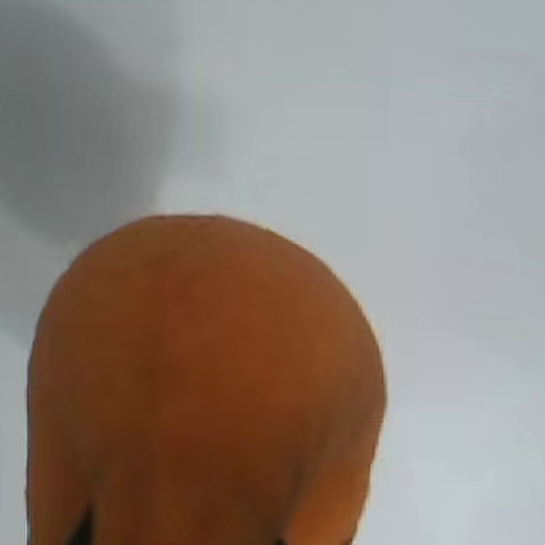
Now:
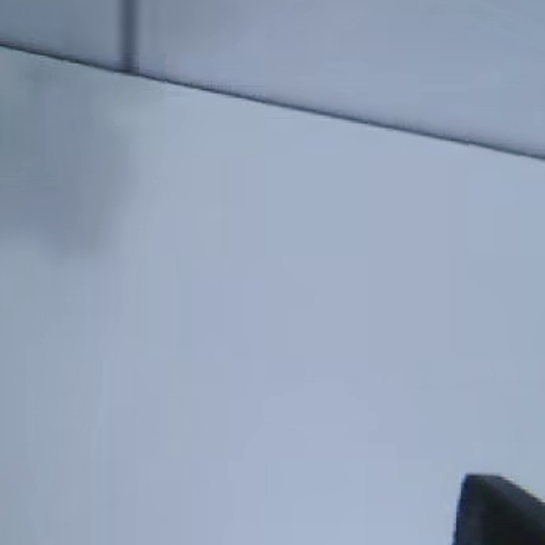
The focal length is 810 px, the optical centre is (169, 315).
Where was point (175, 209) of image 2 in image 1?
[357, 93]
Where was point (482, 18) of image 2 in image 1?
out of view
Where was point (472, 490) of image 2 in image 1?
on the gripper
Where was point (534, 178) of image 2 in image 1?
out of view
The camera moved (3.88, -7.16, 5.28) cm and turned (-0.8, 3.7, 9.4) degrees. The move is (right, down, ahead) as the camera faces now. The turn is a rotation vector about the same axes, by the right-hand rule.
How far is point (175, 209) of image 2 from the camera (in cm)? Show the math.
Match in image 1: (357, 93)
Lens distortion: small
Corrected for the turn = (357, 93) rotated by (0.8, -3.7, -9.4) degrees = (264, 60)
Disparity in y = 60 − 209 = -149 px
Pixels from centre = 60 − 315 = -255 px
Depth = (focal length × move down − pixels from centre × move ahead) ÷ disparity = (810 × (-7.16) − (-255) × 5.28) ÷ (-149) = (-5799.6 − (-1346.4)) ÷ (-149) = -4453.2 ÷ (-149) = 29.9 cm
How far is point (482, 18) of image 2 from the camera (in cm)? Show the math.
Match in image 1: out of view, so can't triangulate
Depth ≈ 29.1 cm
